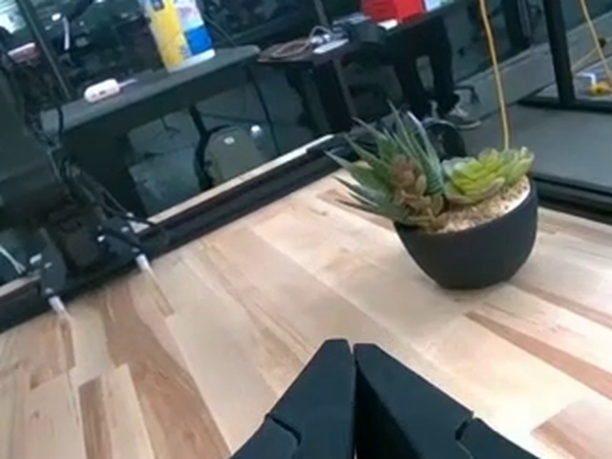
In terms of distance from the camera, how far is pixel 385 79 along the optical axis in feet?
10.039

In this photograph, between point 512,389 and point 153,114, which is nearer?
point 512,389

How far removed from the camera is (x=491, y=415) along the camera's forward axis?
0.317 meters

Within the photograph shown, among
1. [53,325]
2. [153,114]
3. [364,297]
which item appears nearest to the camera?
[364,297]

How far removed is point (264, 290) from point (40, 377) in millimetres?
221

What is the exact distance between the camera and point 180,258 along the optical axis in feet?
2.307

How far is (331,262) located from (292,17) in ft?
10.155

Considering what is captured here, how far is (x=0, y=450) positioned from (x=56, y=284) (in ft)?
0.892

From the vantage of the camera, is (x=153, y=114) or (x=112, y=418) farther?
(x=153, y=114)

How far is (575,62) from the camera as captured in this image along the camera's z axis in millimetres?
3728

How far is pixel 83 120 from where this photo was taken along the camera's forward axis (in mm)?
1181

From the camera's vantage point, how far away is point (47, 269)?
2.316ft

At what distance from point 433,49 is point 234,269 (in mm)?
2390

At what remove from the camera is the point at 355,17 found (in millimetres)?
2737

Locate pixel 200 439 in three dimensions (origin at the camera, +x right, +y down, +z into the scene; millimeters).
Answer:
(-68, 136, 383)

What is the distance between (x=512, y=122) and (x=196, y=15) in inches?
99.45

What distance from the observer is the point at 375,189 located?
0.441 metres

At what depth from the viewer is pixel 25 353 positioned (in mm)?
603

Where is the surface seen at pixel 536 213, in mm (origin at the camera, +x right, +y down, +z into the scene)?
(159, -10, 419)

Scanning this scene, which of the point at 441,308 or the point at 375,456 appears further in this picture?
the point at 441,308

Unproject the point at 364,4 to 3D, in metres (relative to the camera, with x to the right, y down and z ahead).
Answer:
(0.248, -0.949, 2.611)

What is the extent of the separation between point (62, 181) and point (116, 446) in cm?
34.7

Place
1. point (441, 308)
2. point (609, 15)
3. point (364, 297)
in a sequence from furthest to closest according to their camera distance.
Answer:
point (609, 15)
point (364, 297)
point (441, 308)
